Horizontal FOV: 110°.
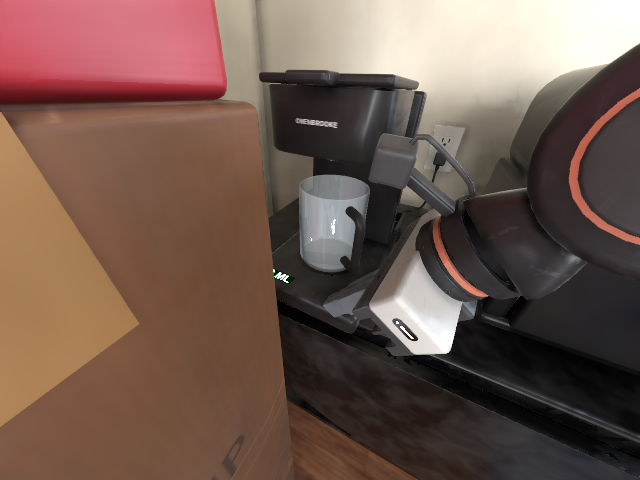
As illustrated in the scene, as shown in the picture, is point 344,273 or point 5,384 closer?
point 5,384

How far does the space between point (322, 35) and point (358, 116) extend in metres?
0.582

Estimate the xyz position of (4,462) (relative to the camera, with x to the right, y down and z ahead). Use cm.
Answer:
(-11.2, 7.9, 8.0)

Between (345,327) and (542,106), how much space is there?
453 millimetres

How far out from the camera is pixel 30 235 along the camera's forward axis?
0.070 metres

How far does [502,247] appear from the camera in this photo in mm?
116

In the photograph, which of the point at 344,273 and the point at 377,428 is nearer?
the point at 344,273

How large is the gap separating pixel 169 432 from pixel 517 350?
41.7 cm

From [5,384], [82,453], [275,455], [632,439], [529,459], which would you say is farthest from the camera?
[275,455]

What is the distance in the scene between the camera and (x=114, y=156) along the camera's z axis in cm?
8.4

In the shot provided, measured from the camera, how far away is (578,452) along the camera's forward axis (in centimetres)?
25.1

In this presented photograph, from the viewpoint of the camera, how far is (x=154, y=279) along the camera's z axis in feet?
0.366

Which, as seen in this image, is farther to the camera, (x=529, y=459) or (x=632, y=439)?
(x=529, y=459)

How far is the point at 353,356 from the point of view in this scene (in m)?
0.350

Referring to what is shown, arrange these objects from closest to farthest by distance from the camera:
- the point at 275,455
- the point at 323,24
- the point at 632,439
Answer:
the point at 632,439
the point at 275,455
the point at 323,24

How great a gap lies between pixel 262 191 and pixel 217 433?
0.221 meters

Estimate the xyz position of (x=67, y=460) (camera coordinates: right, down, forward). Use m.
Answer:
(-0.110, 0.096, 0.098)

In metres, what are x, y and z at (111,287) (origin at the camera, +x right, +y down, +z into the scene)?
(-0.087, 0.020, 0.095)

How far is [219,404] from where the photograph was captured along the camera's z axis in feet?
0.641

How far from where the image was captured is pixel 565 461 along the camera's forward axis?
26.4cm

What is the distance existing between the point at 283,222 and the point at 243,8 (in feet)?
1.979

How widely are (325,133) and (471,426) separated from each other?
1.401 feet

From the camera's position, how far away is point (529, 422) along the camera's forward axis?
27.0cm
